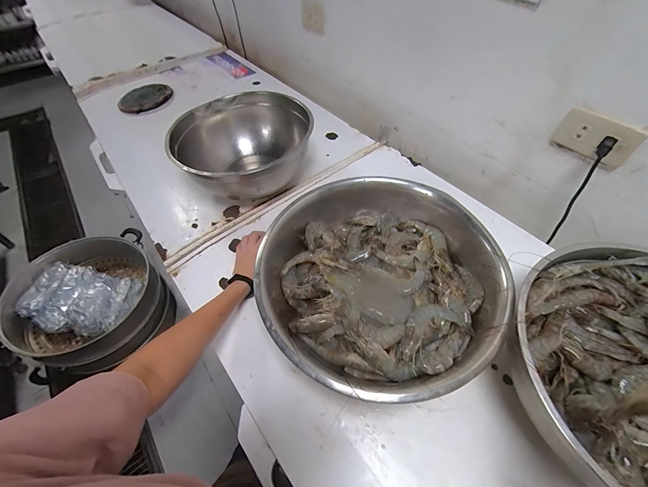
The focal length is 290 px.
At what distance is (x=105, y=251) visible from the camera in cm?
144.4

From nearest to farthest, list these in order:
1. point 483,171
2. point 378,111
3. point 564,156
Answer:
point 564,156, point 483,171, point 378,111

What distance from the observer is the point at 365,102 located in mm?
1002

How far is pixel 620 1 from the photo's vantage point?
0.456 meters

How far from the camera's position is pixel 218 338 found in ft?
1.745

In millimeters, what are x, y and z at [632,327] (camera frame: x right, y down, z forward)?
(415, 113, 394)

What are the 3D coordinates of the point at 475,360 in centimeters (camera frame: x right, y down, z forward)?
(18.7, 14.4, 36.1)

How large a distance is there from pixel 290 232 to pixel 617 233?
0.650 m

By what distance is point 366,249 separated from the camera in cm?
51.4

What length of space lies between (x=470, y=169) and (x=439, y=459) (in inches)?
26.34

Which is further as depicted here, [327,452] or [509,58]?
[509,58]

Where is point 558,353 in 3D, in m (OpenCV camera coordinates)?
(0.319, 0.149, 0.398)

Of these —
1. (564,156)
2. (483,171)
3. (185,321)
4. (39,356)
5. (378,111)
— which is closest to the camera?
(185,321)

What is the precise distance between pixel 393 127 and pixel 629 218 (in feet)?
2.027

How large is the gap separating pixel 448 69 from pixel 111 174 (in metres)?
0.997

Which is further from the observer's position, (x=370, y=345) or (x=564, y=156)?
(x=564, y=156)

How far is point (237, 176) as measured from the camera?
0.602 meters

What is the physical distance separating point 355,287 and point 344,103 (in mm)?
855

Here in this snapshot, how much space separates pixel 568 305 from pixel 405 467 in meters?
0.327

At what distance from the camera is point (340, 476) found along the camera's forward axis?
16.01 inches

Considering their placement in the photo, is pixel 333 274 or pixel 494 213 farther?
pixel 494 213

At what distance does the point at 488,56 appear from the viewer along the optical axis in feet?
2.139

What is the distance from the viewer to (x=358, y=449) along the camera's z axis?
0.420m
